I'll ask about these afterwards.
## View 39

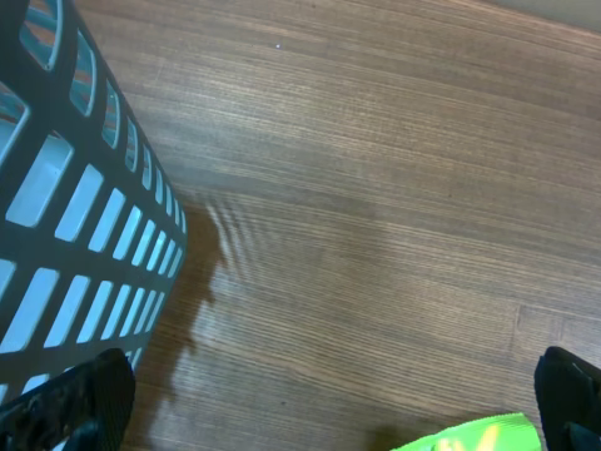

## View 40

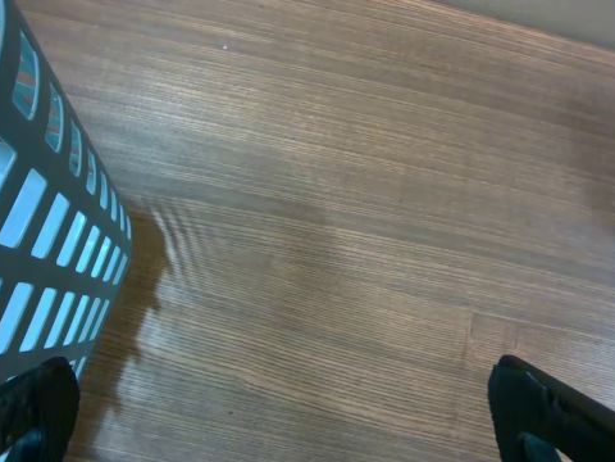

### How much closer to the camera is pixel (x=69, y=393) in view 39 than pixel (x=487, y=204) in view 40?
0.279 m

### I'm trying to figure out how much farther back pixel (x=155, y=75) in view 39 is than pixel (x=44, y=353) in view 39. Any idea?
0.216 m

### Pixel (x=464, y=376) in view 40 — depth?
0.319 m

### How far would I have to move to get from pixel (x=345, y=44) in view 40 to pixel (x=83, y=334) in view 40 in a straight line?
0.322 m

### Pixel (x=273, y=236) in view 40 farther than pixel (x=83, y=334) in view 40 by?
0.079 m

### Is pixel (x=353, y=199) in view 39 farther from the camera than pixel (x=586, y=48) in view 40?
no

